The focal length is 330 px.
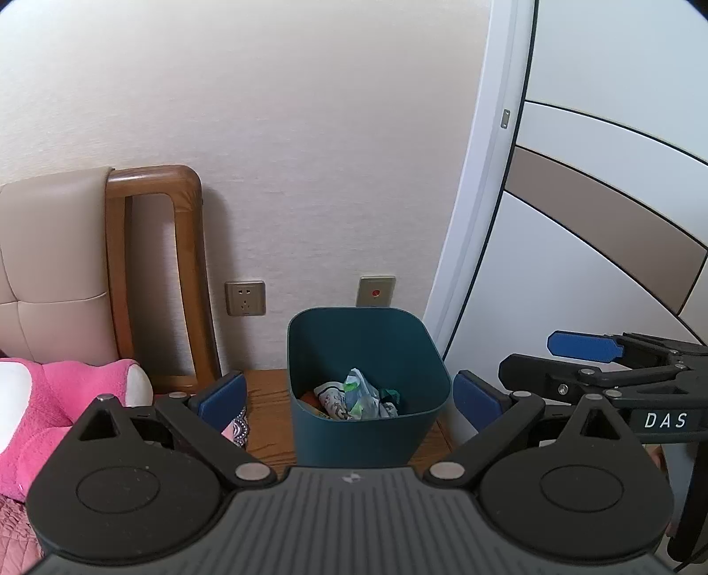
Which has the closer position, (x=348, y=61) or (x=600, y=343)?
(x=600, y=343)

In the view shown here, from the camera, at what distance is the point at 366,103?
522 mm

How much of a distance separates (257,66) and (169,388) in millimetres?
633

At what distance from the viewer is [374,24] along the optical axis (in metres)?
0.441

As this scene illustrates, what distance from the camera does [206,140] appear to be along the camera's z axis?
487 mm

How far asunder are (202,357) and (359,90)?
22.14 inches

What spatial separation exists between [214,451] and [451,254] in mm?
694

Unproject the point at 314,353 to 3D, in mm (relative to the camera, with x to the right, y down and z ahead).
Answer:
(-68, 101, 574)

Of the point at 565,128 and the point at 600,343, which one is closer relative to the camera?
the point at 600,343

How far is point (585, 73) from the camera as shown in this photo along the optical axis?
336mm

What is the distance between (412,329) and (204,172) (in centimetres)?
45.1

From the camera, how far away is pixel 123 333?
1.676 ft

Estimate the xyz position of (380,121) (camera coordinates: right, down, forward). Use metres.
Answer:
(0.049, -0.314, 0.546)

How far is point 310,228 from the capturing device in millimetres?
629

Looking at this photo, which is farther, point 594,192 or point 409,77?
point 409,77

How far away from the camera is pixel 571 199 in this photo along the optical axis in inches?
16.85

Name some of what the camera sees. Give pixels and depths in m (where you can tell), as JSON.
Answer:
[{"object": "dark teal waste bin", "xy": [354, 438], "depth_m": 0.409}, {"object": "wooden bedside table", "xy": [270, 412], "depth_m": 0.680}, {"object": "pink plush toy", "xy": [53, 398]}]

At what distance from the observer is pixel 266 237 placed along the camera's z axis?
61.5 cm
